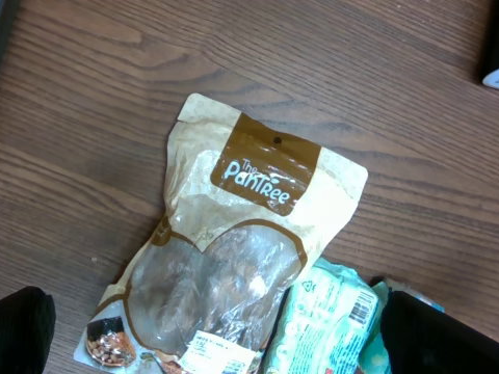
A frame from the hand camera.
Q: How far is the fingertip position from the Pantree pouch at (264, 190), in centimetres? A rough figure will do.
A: About 16 cm.
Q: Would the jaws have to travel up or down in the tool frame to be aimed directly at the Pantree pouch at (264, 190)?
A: Move down.
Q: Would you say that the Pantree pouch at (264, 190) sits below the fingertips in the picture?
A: No.
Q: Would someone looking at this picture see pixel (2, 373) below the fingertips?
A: Yes.
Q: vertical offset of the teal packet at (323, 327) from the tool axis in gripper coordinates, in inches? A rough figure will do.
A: It's 6 in down in the gripper's frame.
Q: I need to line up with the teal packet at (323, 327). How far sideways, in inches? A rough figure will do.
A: That's 4 in right.
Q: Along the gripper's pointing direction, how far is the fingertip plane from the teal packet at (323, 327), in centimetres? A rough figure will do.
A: Around 12 cm forward.
